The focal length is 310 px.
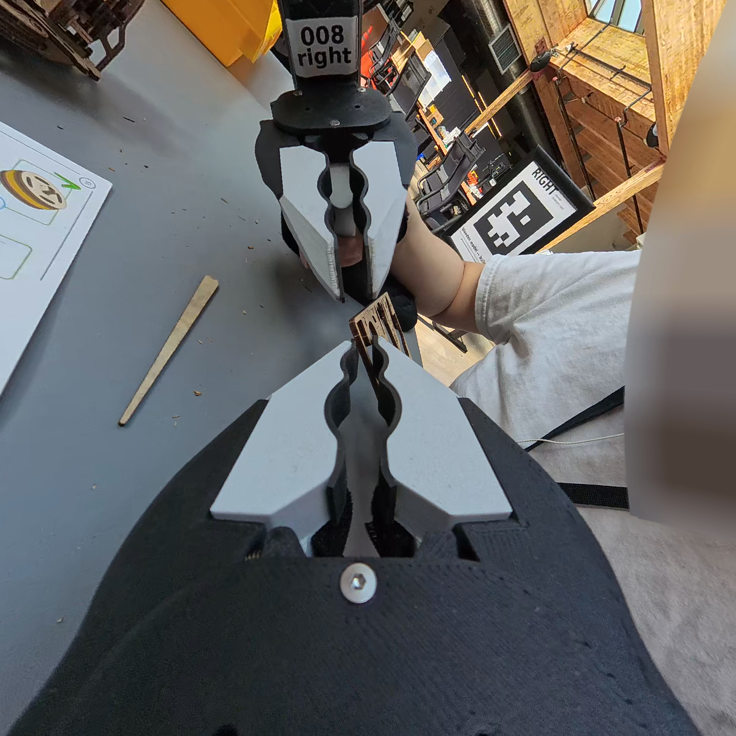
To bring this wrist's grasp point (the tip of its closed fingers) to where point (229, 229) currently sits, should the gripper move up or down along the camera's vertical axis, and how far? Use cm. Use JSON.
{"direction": "up", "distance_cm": 8.9}

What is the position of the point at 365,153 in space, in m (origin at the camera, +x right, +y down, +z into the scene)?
(-0.001, -0.121, 0.174)

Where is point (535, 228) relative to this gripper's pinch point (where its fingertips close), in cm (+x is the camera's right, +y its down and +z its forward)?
(41.1, -32.6, 60.2)

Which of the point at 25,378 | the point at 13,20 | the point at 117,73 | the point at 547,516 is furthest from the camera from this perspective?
the point at 117,73

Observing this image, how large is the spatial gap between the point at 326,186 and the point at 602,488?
0.293 m

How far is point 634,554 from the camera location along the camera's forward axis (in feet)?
0.724

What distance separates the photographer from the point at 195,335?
17.0 cm

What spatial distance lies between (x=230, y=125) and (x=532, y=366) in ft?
1.264

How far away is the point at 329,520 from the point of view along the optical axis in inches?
2.97

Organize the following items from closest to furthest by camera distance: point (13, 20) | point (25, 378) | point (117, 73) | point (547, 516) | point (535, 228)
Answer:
point (547, 516) < point (25, 378) < point (13, 20) < point (117, 73) < point (535, 228)

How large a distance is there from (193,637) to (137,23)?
1.412 feet

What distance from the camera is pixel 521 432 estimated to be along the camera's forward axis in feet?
0.990

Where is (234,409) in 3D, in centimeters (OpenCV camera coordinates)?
(-7.2, 2.3, 16.7)

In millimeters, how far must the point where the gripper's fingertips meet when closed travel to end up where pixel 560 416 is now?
233

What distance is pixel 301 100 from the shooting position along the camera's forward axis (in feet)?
0.622

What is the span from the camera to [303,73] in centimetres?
19.4

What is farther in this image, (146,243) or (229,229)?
(229,229)

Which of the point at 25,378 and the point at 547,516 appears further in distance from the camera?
the point at 25,378

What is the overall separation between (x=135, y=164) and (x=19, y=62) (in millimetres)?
62

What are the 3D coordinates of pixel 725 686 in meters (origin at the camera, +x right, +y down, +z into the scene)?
(0.206, 0.183, 0.178)

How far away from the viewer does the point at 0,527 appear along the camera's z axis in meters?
0.093

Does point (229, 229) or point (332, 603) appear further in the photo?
point (229, 229)

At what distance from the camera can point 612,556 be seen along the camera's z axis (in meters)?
0.227

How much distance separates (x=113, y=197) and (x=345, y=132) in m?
0.135

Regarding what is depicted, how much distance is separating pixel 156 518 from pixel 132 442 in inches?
3.25

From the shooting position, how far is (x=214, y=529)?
62mm

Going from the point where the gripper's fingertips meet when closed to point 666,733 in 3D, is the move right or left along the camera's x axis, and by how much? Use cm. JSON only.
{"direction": "right", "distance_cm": 3.8}
